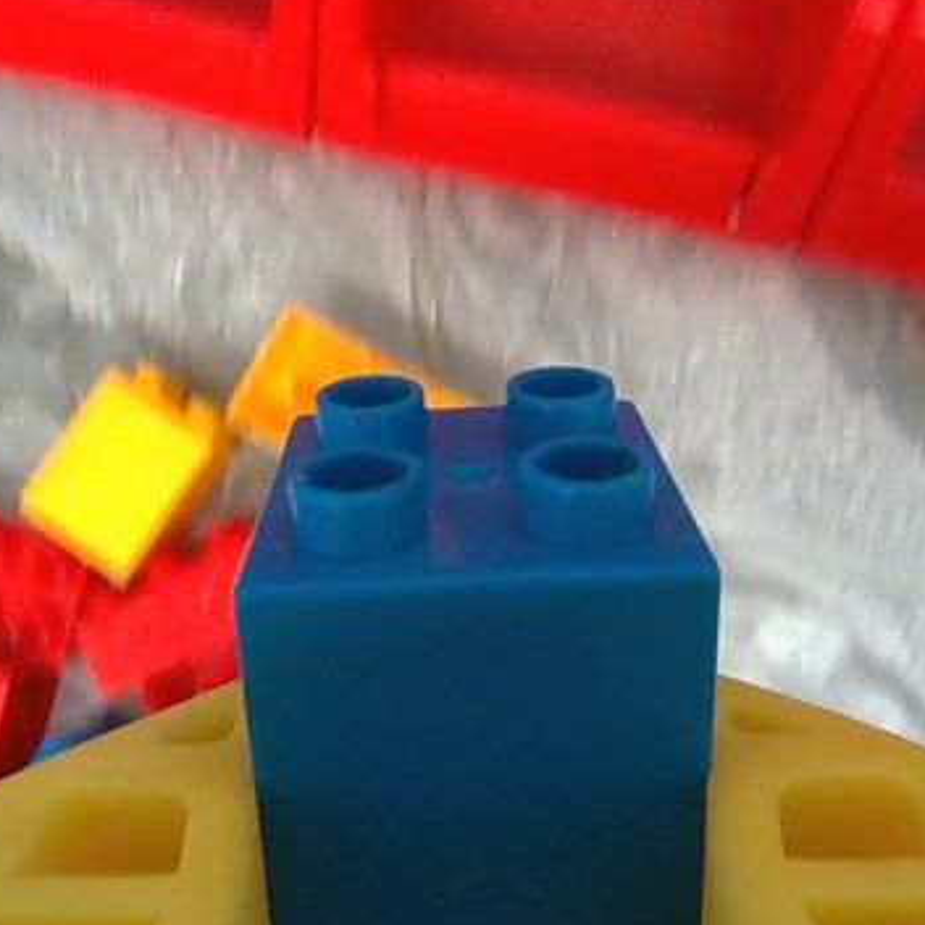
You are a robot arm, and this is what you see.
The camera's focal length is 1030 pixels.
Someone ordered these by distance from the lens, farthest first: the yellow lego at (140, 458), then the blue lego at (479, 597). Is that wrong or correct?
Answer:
correct
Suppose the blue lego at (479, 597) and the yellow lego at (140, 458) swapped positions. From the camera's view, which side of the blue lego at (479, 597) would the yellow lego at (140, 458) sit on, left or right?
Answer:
right
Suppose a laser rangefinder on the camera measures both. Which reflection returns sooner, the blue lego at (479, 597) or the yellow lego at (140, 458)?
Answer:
the blue lego
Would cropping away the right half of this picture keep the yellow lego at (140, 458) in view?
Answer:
yes
